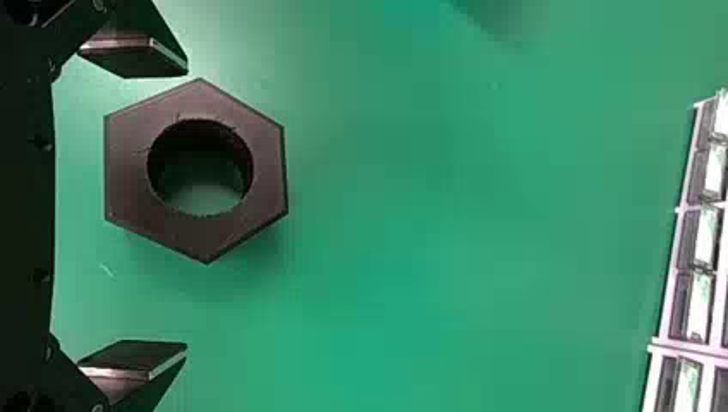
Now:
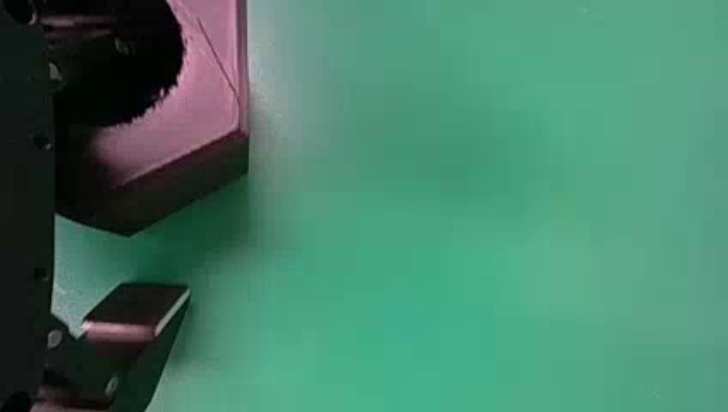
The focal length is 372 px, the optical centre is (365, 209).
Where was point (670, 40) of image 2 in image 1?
[544, 115]
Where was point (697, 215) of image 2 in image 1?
[555, 243]
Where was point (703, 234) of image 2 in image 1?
[558, 257]
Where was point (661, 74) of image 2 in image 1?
[536, 140]
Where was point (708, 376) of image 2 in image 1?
[552, 358]
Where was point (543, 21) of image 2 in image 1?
[448, 100]
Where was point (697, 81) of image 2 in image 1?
[563, 146]
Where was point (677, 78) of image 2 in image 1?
[547, 143]
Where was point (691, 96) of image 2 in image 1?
[557, 157]
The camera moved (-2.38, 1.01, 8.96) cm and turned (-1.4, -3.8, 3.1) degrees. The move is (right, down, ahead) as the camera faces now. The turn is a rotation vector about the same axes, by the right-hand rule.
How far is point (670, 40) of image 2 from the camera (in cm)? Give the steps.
In image 1: (544, 115)
Lens distortion: small
With the camera's turn undone = (544, 115) rotated by (1.4, 3.8, -3.1) degrees = (571, 91)
Parallax in x = 571 - 670 = -99 px
Pixels from centre = 571 - 365 = 206 px
Depth = (focal length * move right - pixels from centre * move ahead) / parallax = (372 * (-2.38) - 206 * 8.96) / (-99) = (-885.36 - 1845.76) / (-99) = -2731.12 / (-99) = 27.6 cm
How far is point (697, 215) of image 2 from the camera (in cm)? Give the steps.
In image 1: (555, 243)
Lens distortion: small
With the camera's turn undone = (555, 243) rotated by (1.4, 3.8, -3.1) degrees = (588, 224)
Parallax in x = 588 - 697 = -109 px
Pixels from centre = 588 - 365 = 223 px
Depth = (focal length * move right - pixels from centre * move ahead) / parallax = (372 * (-2.38) - 223 * 8.96) / (-109) = (-885.36 - 1998.08) / (-109) = -2883.44 / (-109) = 26.5 cm
